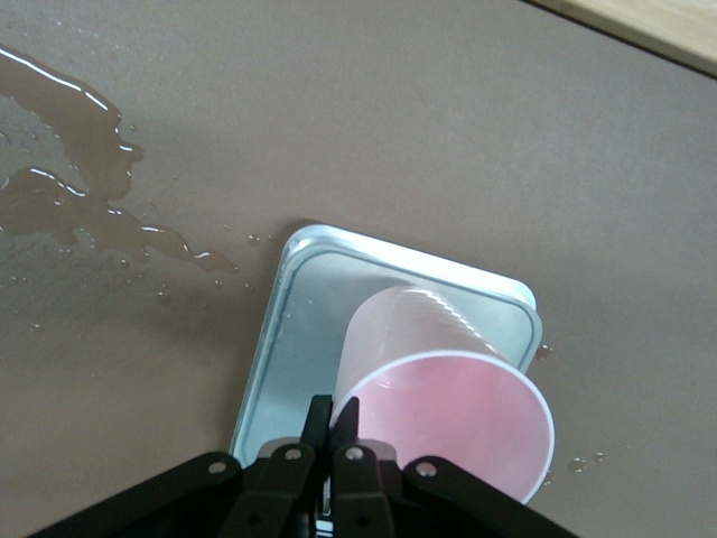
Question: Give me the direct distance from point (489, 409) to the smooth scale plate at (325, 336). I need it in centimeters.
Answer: About 8.5 cm.

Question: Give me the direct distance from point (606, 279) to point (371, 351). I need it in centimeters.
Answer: About 19.2 cm.

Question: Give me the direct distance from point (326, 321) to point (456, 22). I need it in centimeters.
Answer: About 16.4 cm.

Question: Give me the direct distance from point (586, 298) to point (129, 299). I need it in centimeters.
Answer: About 27.3 cm.

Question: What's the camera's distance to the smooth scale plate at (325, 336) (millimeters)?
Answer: About 220 mm.

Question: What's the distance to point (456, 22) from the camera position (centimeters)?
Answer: About 21.8 cm.

